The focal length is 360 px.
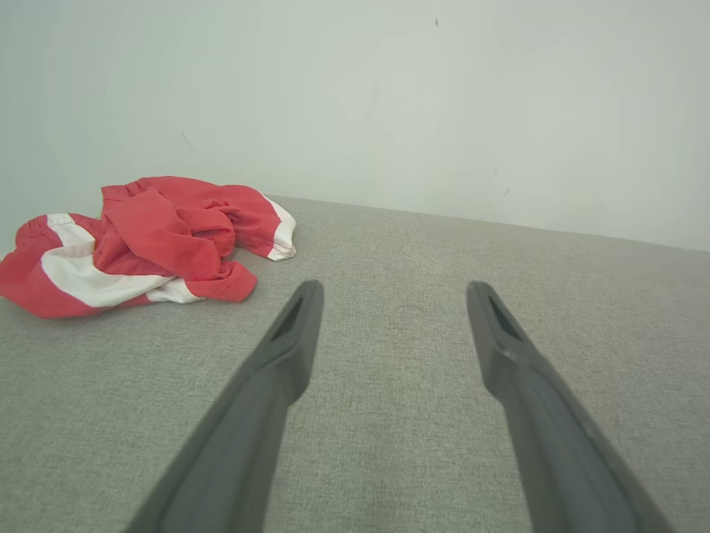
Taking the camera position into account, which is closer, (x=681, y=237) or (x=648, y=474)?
(x=648, y=474)

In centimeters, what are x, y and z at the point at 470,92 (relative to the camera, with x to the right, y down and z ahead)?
(18.7, -28.3, 56.8)

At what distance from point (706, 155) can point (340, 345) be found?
763 millimetres

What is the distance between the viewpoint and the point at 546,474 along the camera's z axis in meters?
0.06

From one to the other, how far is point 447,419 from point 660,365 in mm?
184

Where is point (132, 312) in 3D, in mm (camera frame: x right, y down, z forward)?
(-162, 34, 268)

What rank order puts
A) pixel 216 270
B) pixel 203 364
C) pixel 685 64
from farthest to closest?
1. pixel 685 64
2. pixel 216 270
3. pixel 203 364

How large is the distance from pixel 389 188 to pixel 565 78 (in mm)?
333

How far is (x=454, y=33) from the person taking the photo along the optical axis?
533mm

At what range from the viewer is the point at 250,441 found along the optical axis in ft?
0.21

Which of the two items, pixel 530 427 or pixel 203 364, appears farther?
pixel 203 364

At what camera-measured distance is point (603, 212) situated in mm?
640

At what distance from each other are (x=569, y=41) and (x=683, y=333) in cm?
47.5

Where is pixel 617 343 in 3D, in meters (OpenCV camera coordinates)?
(0.210, 0.062, 0.262)

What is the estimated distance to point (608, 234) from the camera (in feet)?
2.16

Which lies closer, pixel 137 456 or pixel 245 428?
pixel 245 428

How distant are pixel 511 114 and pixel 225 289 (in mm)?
543

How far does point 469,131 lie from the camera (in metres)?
0.59

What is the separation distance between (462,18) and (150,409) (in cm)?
61.8

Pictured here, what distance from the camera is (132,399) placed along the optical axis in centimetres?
21.2

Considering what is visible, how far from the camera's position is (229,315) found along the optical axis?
268mm

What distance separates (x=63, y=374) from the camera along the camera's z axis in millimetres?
224

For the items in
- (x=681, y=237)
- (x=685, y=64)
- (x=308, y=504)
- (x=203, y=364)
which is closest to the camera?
(x=308, y=504)
